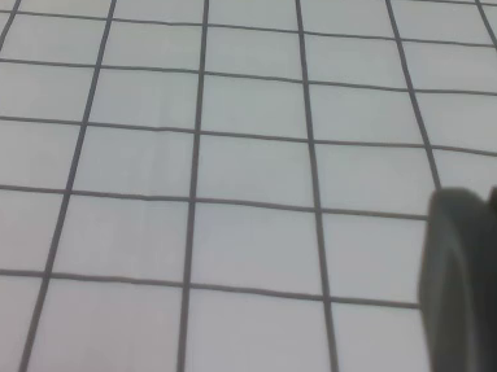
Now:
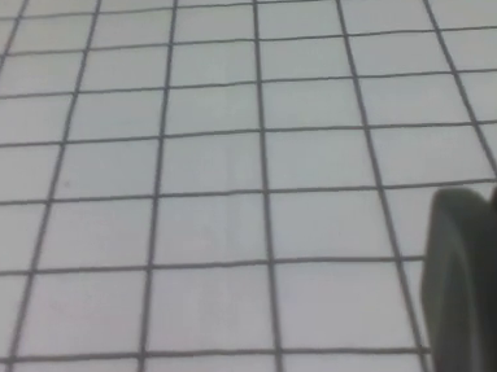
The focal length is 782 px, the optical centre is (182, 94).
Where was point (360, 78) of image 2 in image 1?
[305, 34]
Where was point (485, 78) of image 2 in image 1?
[427, 49]
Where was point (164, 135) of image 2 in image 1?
[100, 65]
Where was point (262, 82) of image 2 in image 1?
[208, 26]
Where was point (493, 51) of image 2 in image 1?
[438, 23]
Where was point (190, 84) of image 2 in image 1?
[134, 19]
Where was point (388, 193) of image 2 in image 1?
[318, 147]
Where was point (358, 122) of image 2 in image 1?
[299, 76]
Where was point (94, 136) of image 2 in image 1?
[26, 57]
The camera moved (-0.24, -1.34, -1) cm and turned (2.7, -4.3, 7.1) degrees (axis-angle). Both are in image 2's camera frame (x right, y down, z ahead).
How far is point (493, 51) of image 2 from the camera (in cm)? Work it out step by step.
Match in image 1: (438, 23)
Lens distortion: small
Corrected for the turn = (438, 23) rotated by (-2.7, 4.3, -7.1) degrees = (495, 23)
Shift in y = 23 − 51 = -28 px
Pixels from centre = 23 − 94 = -71 px
Depth = (focal length × move down − pixels from centre × move ahead) / shift = (782 × (-1.34) − (-71) × (-1)) / (-28) = (-1047.88 − 71) / (-28) = -1118.88 / (-28) = 40.0 cm
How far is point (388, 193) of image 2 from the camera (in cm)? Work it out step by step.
Match in image 1: (318, 147)
Lens distortion: small
Corrected for the turn = (318, 147) rotated by (-2.7, 4.3, -7.1) degrees = (388, 164)
Shift in y = 164 − 193 = -29 px
Pixels from centre = 164 − 94 = 70 px
Depth = (focal length × move down − pixels from centre × move ahead) / shift = (782 × (-1.34) − 70 × (-1)) / (-29) = (-1047.88 − (-70)) / (-29) = -977.88 / (-29) = 33.7 cm
